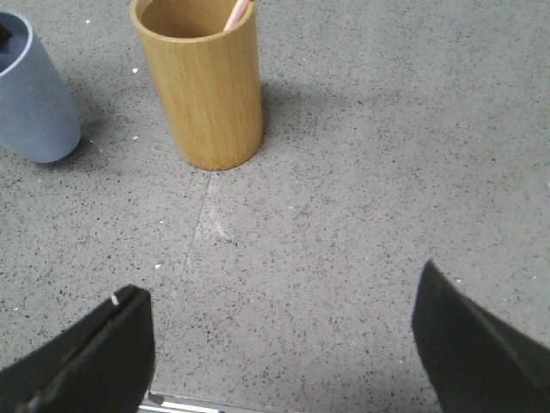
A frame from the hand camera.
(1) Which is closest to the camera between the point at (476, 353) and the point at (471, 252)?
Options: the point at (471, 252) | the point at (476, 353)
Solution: the point at (476, 353)
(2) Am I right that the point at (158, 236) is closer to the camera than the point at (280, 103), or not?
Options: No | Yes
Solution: Yes
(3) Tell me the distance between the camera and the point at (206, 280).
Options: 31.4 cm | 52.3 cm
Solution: 31.4 cm
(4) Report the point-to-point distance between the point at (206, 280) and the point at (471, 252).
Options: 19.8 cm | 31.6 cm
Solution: 19.8 cm
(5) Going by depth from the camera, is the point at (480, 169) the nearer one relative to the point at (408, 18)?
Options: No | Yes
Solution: Yes
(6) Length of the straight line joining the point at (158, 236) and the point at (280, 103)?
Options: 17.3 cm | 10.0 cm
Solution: 17.3 cm
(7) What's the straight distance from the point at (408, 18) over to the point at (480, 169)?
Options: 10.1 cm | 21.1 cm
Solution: 21.1 cm
